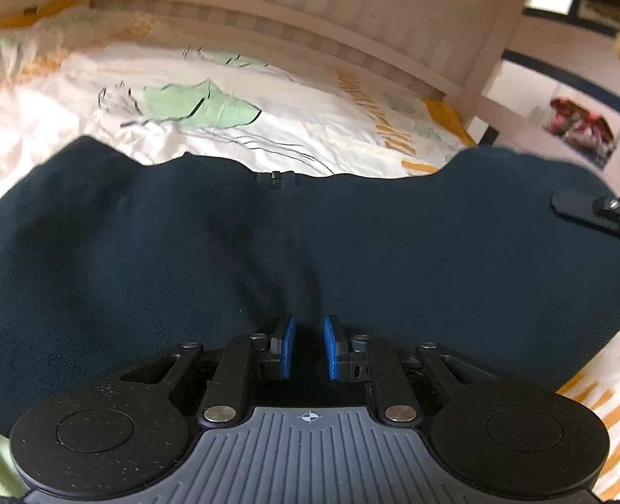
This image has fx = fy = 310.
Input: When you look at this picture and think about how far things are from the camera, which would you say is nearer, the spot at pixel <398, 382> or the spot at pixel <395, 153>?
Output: The spot at pixel <398, 382>.
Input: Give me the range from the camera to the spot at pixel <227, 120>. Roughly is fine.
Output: 41 centimetres.
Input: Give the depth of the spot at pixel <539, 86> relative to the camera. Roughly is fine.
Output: 112 centimetres.
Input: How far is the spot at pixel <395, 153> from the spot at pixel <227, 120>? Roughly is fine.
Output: 29 centimetres.
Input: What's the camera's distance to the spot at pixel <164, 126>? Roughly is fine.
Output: 33 centimetres.
